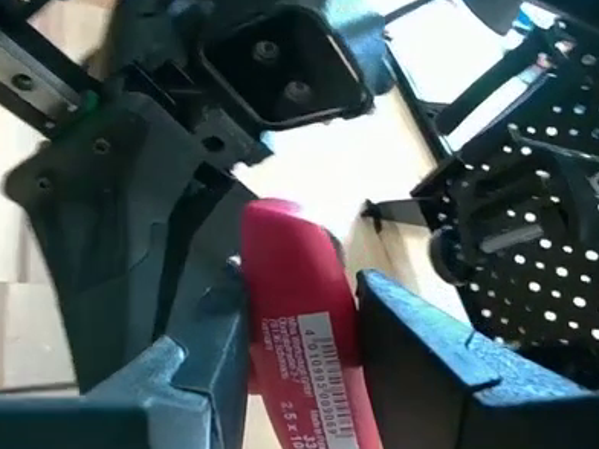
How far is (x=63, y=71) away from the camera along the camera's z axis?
13.3 cm

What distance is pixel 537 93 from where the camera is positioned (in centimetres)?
40.7

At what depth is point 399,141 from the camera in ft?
2.021

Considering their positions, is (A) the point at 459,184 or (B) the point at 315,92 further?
(A) the point at 459,184

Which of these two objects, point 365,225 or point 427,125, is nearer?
point 365,225

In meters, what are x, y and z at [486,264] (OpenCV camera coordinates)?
(0.163, 0.035, 0.449)

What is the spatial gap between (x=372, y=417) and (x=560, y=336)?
355mm

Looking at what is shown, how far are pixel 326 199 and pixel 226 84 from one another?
313 millimetres

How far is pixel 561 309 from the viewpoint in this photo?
1.299 feet

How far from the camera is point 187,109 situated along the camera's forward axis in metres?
0.155

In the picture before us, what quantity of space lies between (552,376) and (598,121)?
1.234ft

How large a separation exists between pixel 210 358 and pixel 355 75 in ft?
0.364

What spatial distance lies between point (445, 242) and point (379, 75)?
0.711ft

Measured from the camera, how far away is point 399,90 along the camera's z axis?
701 millimetres

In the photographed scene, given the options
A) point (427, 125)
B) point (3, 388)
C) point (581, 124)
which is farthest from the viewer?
point (427, 125)

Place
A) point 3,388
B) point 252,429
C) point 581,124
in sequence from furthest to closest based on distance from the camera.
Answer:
1. point 581,124
2. point 252,429
3. point 3,388

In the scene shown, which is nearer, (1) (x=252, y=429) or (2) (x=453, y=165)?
(1) (x=252, y=429)

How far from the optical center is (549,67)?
396 millimetres

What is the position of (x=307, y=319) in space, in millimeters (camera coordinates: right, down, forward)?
(1, 17, 92)

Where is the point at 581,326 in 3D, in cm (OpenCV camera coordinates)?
(20.7, 7.5, 38.3)

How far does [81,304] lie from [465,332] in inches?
3.77

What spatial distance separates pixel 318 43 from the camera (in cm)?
14.3

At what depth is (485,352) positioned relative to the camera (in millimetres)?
71
